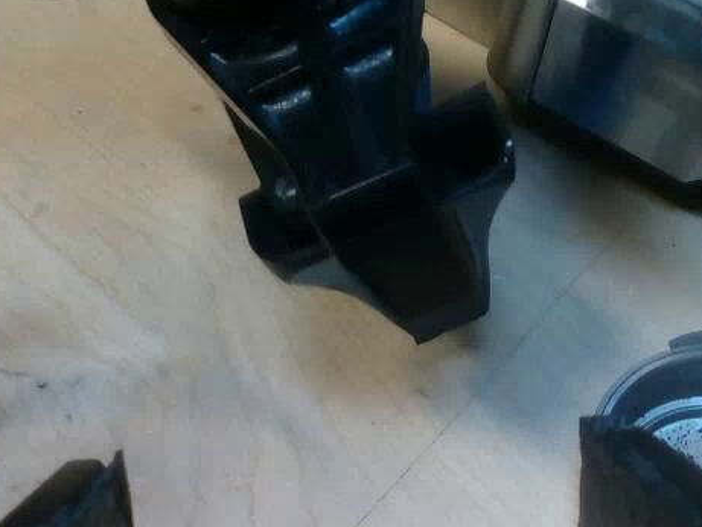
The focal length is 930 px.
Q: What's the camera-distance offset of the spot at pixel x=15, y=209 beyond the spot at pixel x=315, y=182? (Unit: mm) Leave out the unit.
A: 149
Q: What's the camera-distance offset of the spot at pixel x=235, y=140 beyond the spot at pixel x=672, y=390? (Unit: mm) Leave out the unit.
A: 96
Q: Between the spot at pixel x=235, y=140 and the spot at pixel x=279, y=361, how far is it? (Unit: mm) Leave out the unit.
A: 91
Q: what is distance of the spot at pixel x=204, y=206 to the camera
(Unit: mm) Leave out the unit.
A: 310
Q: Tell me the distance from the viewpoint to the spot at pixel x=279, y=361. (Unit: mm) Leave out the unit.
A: 273
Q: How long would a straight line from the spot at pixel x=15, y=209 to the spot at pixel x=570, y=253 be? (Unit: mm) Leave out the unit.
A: 183
